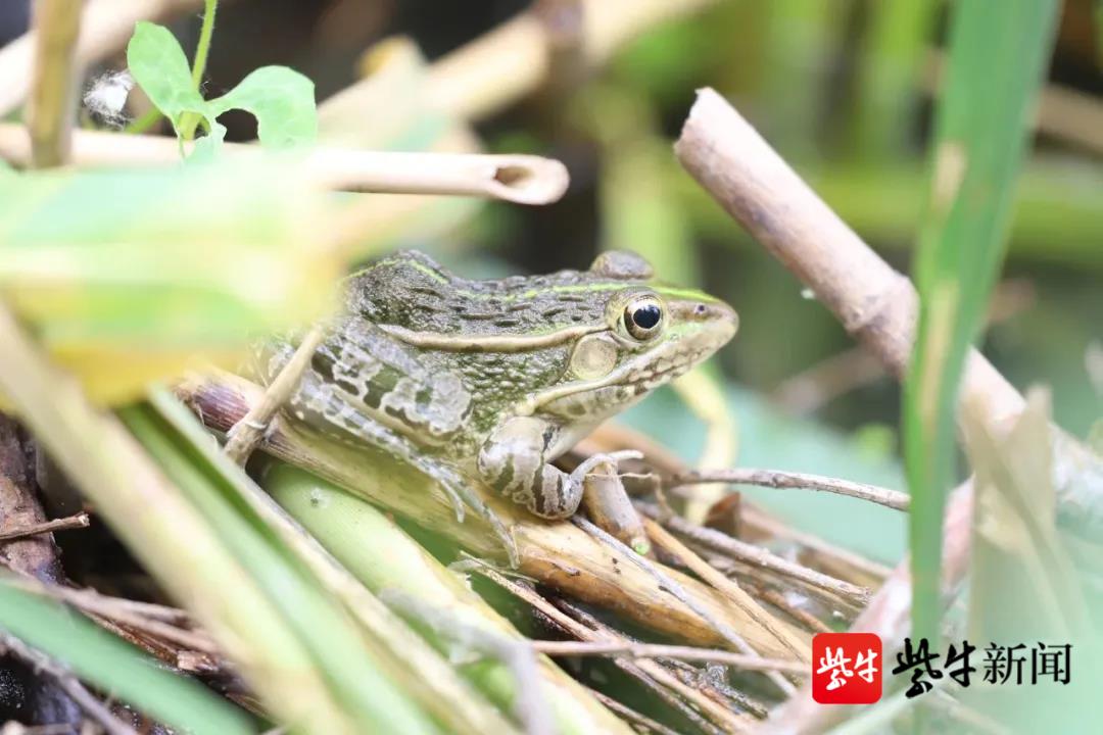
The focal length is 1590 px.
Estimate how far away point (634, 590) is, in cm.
20.1
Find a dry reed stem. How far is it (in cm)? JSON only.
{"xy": [797, 483], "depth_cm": 20.7}
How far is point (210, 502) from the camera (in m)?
0.16
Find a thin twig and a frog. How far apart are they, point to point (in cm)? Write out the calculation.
Thin twig: at (670, 653), depth ≈ 17.5 cm
Frog: at (497, 370), depth ≈ 23.2 cm
Difference in the image plane ≈ 3.8 cm
Depth difference = 23.2 − 17.5 = 5.7 cm
Distance = √(difference in the image plane² + depth difference²) = √(3.8² + 5.7²) = 6.9 cm
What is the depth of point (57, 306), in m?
0.15
